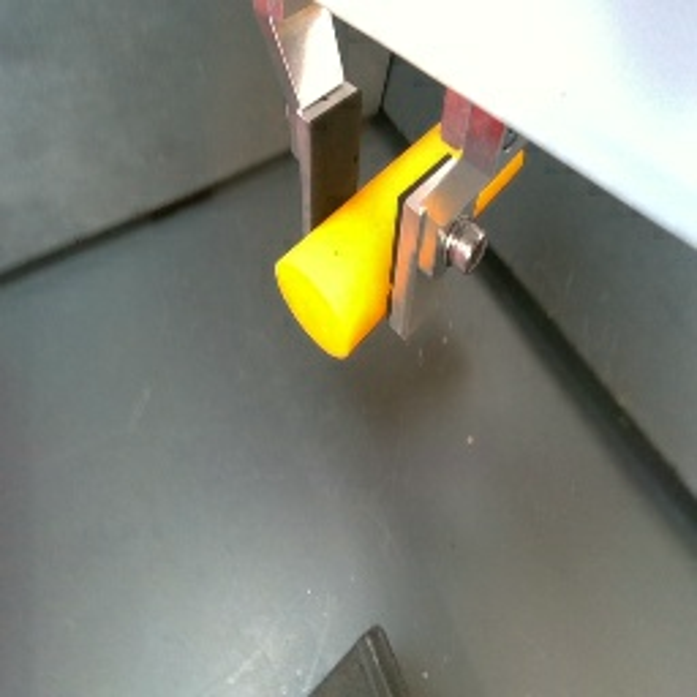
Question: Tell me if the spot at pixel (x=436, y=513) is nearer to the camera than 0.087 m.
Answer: No

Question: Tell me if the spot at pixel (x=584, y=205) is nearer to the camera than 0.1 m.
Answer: No

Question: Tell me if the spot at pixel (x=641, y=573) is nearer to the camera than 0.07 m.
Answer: No

